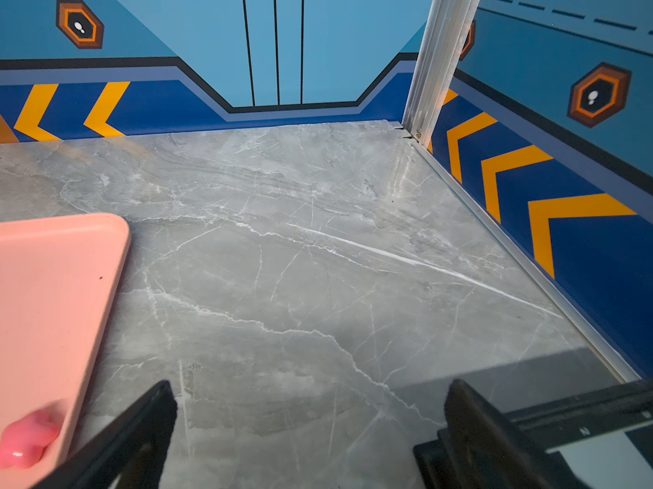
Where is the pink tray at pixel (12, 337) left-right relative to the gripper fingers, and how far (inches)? 7.6 inches left
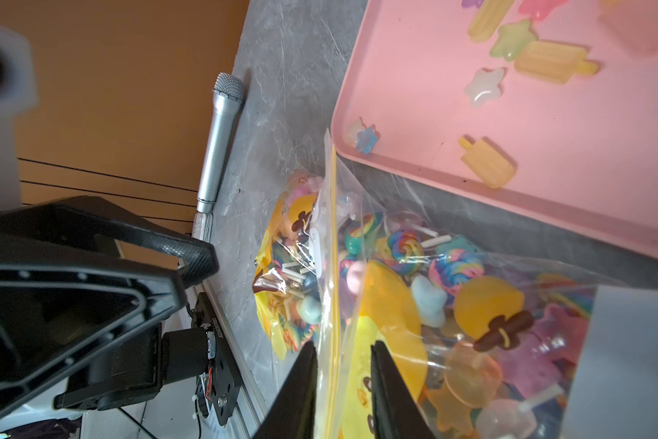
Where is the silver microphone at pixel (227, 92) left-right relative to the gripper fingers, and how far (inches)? 7.6 inches left
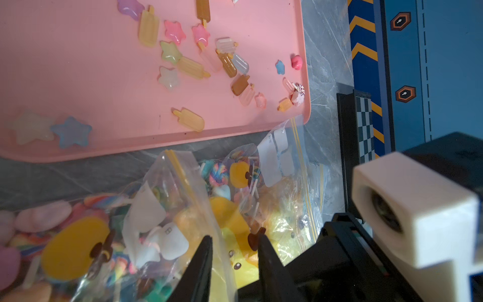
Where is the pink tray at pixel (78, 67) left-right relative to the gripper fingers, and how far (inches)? 4.6 inches left
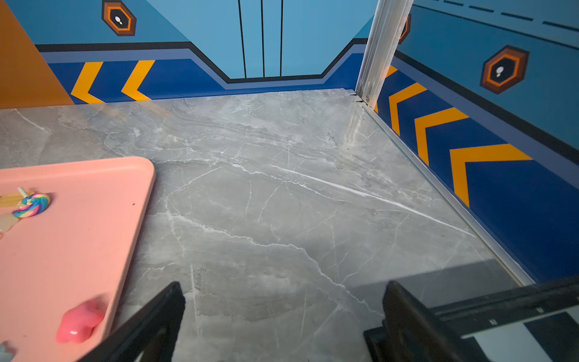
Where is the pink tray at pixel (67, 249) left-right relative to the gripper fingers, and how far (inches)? 7.5 inches left
